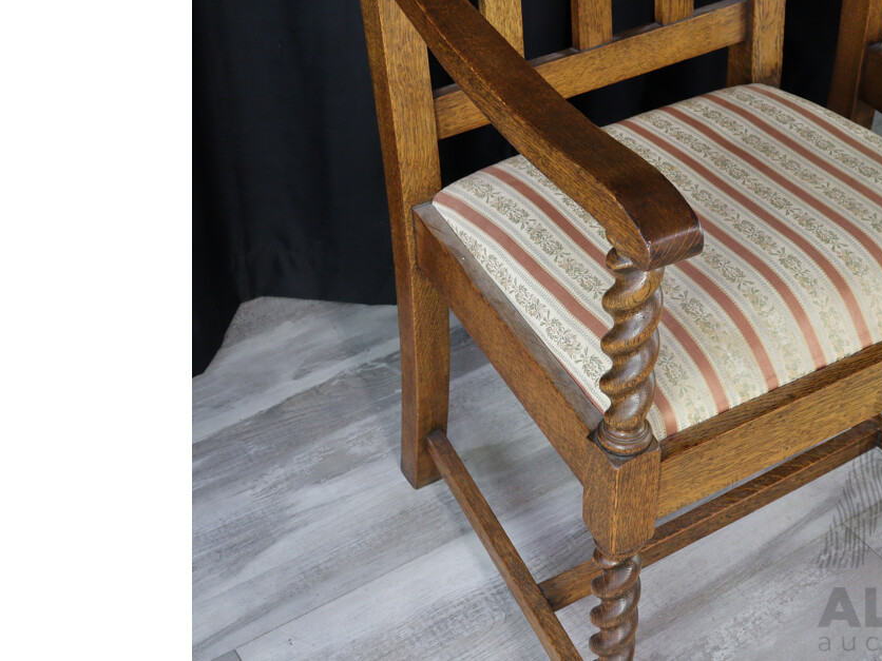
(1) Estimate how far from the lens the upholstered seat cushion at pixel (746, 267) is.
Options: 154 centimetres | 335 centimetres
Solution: 154 centimetres
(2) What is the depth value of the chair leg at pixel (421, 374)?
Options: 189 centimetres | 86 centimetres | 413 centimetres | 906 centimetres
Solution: 189 centimetres
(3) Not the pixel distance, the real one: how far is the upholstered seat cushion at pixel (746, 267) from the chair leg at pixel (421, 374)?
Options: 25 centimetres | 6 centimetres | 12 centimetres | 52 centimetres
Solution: 52 centimetres
